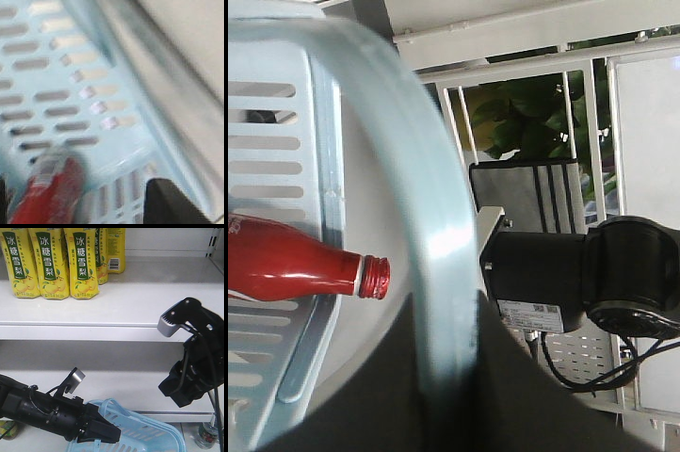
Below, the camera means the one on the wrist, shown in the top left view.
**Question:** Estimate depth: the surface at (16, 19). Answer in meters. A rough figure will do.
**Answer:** 0.43 meters

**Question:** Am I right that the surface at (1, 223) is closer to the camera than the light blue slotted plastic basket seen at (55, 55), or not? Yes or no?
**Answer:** yes

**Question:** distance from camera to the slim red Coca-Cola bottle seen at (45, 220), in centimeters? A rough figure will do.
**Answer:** 40 centimeters

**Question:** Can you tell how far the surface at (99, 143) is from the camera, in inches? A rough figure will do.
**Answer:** 18 inches

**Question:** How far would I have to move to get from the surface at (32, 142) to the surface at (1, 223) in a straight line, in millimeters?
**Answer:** 355 millimeters

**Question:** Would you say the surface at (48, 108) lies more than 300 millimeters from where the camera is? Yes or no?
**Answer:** yes

